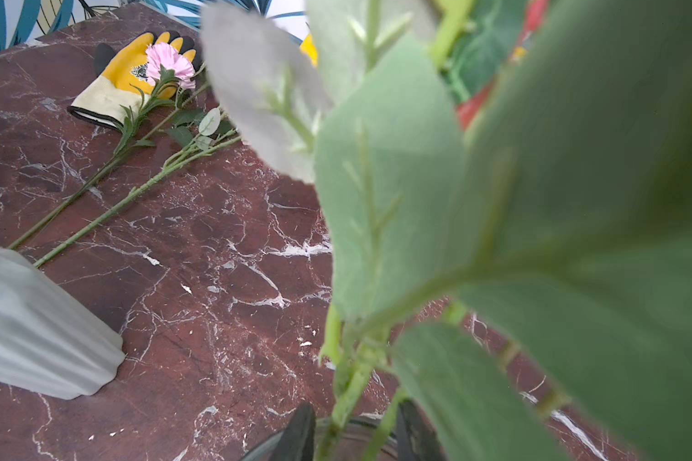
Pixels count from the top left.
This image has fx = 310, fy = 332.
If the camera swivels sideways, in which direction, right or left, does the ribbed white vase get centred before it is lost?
Left
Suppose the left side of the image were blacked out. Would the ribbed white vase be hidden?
Yes
